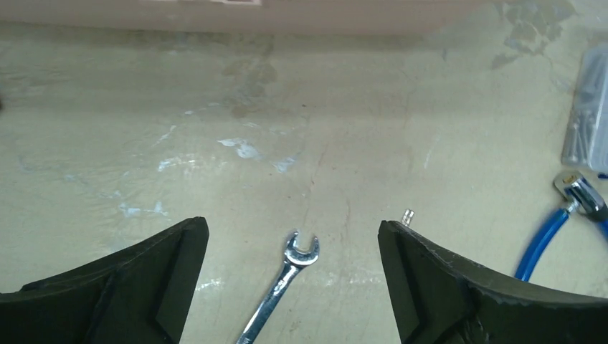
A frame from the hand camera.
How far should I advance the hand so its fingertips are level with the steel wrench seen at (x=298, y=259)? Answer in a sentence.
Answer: Moving straight along its axis, the tool tip reaches the level of the steel wrench seen at (x=298, y=259) after 0.053 m.
